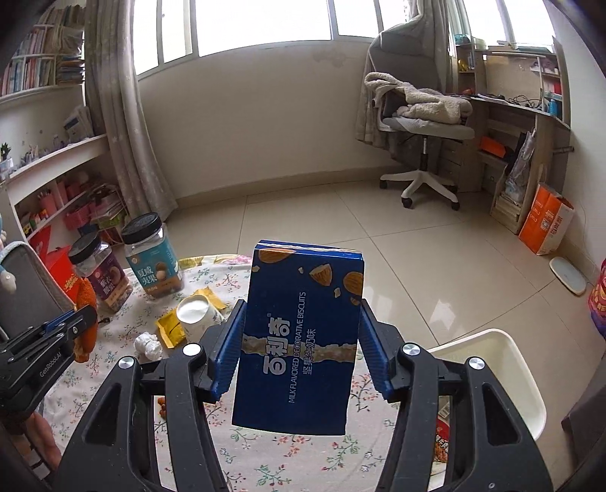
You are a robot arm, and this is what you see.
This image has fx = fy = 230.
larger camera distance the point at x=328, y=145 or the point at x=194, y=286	the point at x=328, y=145
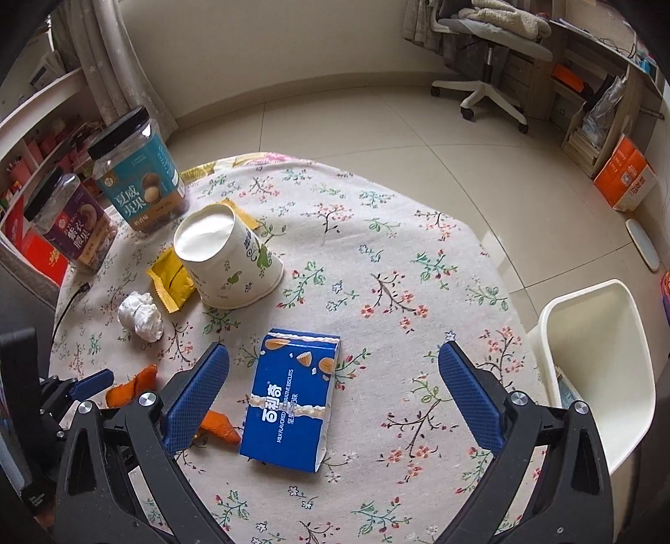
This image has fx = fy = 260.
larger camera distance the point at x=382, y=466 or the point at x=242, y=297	the point at x=242, y=297
